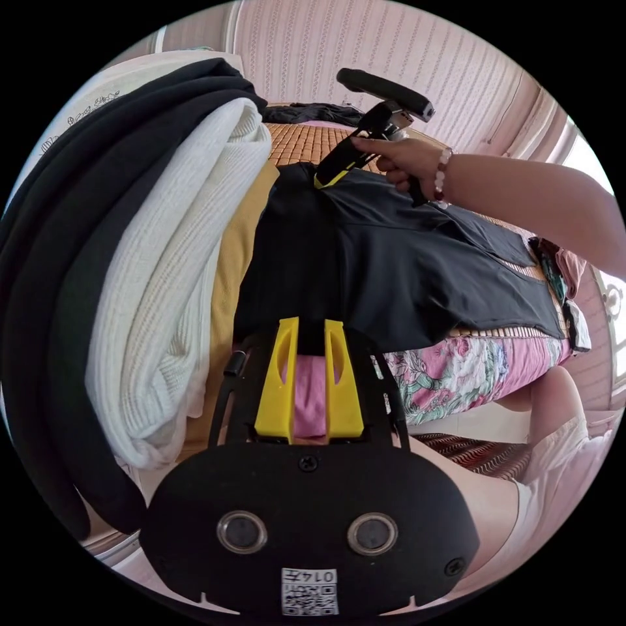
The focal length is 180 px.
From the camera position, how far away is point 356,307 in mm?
204

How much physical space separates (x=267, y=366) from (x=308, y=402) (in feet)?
0.385

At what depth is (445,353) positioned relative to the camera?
20.6 cm

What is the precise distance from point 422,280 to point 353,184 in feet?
0.712

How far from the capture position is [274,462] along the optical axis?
4.5 cm

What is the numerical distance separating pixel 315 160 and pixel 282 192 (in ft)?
0.681

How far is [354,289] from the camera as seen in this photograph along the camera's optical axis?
0.212m

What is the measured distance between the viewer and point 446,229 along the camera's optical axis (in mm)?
276

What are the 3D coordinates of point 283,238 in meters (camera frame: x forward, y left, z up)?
(0.235, 0.044, 0.112)

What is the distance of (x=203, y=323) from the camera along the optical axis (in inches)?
4.31

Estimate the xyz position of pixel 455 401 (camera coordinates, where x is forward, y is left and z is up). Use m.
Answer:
(0.205, -0.203, -0.118)

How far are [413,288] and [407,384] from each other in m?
0.127

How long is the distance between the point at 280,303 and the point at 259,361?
0.122m

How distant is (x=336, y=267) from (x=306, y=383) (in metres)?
0.141

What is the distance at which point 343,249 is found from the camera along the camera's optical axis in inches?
8.99

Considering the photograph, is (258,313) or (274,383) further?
(258,313)

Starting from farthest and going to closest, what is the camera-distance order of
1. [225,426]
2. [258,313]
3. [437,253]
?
[437,253] > [258,313] > [225,426]

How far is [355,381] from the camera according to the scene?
7.9 cm

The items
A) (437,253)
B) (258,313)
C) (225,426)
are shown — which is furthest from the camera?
(437,253)

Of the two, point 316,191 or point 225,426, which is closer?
point 225,426

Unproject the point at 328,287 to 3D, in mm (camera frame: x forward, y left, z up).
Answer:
(209, -14, 38)

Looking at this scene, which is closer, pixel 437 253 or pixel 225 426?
pixel 225 426

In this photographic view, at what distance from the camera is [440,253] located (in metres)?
0.256
